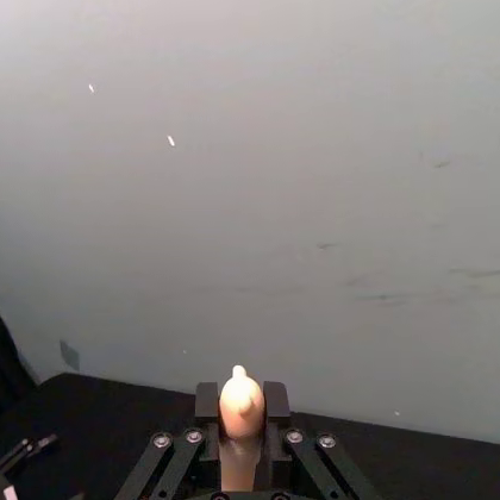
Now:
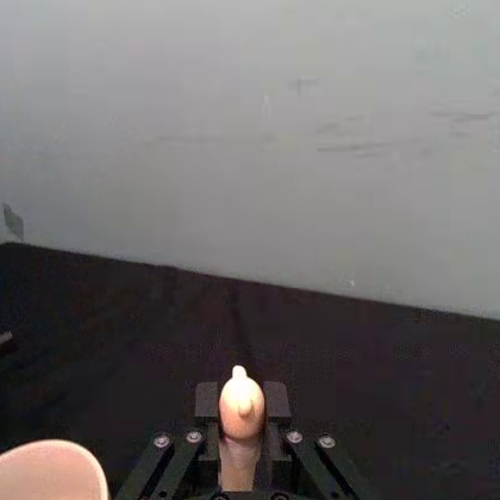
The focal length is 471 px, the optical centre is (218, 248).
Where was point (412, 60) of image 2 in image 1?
[421, 228]
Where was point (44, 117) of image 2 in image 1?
[98, 269]
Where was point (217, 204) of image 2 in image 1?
[260, 343]
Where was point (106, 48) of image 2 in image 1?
[152, 217]
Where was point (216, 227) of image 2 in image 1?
[261, 364]
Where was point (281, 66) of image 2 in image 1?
[306, 232]
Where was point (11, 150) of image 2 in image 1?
[68, 295]
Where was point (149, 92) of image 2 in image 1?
[191, 251]
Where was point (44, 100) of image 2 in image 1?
[98, 256]
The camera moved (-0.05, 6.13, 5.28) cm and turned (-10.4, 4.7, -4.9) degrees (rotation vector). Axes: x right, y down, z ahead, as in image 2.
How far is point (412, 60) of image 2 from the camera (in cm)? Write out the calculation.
Same point in image 1: (421, 228)
Lens distortion: small
With the camera's turn undone = (421, 228) rotated by (10.4, -4.7, 4.9) degrees = (385, 159)
Disparity in y = 159 - 60 = 99 px
Pixels from centre = 159 - 248 = -89 px
Depth = (focal length * move down - pixels from centre * move ahead) / disparity = (471 * 6.13 - (-89) * 5.28) / 99 = (2887.23 - (-469.92)) / 99 = 3357.15 / 99 = 33.9 cm
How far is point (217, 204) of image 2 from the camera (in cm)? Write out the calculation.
Same point in image 1: (260, 343)
Lens distortion: small
With the camera's turn undone = (260, 343) rotated by (10.4, -4.7, 4.9) degrees = (216, 258)
Disparity in y = 258 - 204 = 54 px
Pixels from centre = 258 - 248 = 10 px
Depth = (focal length * move down - pixels from centre * move ahead) / disparity = (471 * 6.13 - 10 * 5.28) / 54 = (2887.23 - 52.8) / 54 = 2834.43 / 54 = 52.5 cm
